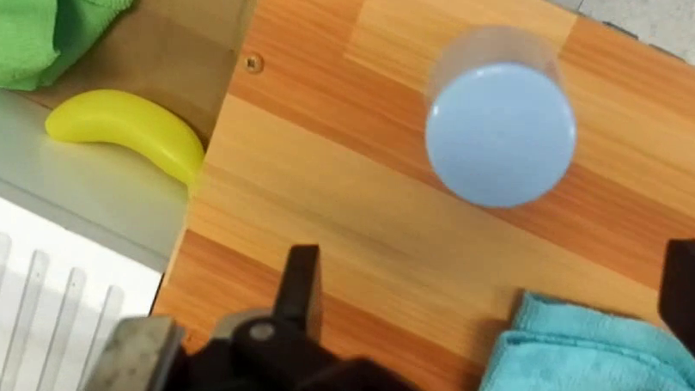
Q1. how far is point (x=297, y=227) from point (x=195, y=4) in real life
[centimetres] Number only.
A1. 14.6

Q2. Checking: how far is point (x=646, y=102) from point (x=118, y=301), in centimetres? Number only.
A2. 22.8

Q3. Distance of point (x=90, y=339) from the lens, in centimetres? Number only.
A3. 28.9

